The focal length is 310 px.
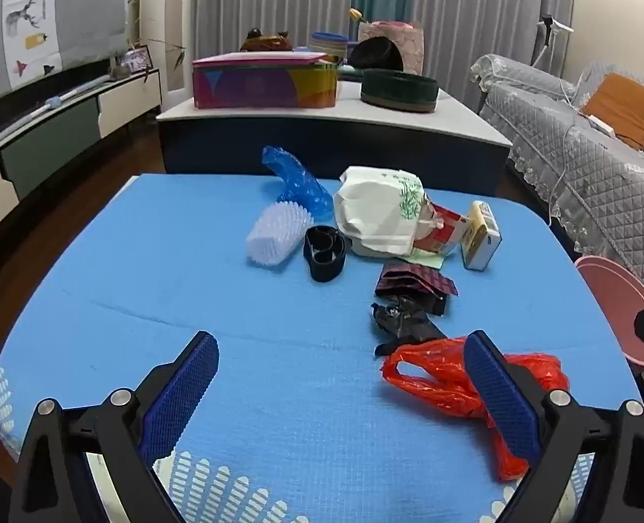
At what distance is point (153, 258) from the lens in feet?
1.04

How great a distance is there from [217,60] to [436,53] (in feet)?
6.61

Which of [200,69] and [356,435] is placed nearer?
[356,435]

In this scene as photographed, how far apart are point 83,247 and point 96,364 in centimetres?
19.6

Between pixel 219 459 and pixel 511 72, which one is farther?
pixel 511 72

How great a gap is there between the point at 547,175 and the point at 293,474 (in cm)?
124.0

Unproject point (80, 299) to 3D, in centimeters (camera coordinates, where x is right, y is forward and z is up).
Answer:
(-26.8, 26.1, -4.6)

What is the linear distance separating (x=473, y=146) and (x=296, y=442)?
448 mm

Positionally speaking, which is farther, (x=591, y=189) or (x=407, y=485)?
(x=591, y=189)

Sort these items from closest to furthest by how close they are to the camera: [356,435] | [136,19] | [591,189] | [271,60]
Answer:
[356,435], [271,60], [591,189], [136,19]

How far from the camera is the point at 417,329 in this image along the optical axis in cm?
23.8

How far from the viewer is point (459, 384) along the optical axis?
0.600ft

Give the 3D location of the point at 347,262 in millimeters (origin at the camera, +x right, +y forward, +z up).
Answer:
(27, 328, -1)

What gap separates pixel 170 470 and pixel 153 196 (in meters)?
0.39

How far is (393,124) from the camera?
0.41 m

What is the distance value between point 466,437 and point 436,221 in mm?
216

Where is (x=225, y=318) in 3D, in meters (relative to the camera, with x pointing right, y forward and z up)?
(-0.087, 0.266, -0.052)

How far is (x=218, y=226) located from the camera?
0.37 meters

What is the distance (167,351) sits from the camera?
0.23 m

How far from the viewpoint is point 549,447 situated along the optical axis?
45 mm

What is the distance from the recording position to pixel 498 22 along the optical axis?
1449 millimetres

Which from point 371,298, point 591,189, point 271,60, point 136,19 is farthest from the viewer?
point 136,19

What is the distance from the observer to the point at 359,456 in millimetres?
180
